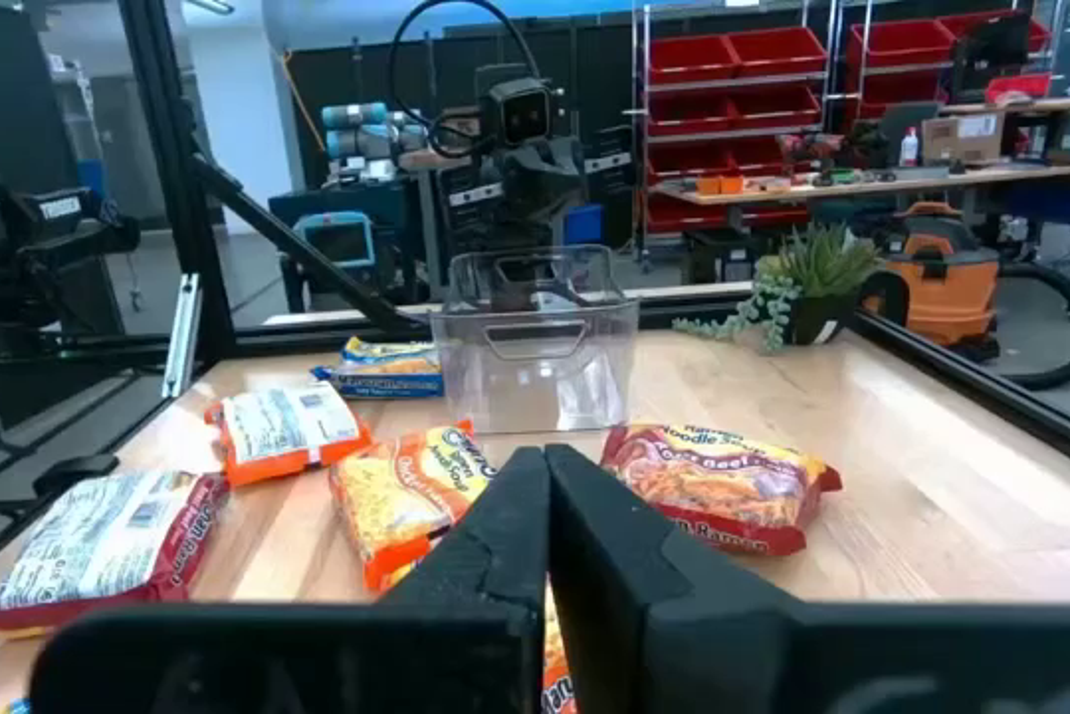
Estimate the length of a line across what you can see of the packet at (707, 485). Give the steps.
True size ≈ 12.1 cm
Edge pixels: (603, 457), (814, 514)
Size in the image = √((814 − 603)² + (514 − 457)²) = 219 px
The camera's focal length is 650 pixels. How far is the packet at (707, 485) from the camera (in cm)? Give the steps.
Distance = focal length × true size / size in the image = 650 × 12.1 / 219 = 35.9 cm
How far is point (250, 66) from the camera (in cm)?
442.5
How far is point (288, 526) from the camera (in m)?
0.425
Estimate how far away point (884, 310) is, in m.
0.692
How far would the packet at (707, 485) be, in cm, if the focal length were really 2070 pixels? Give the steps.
Distance = focal length × true size / size in the image = 2070 × 12.1 / 219 = 114.4 cm
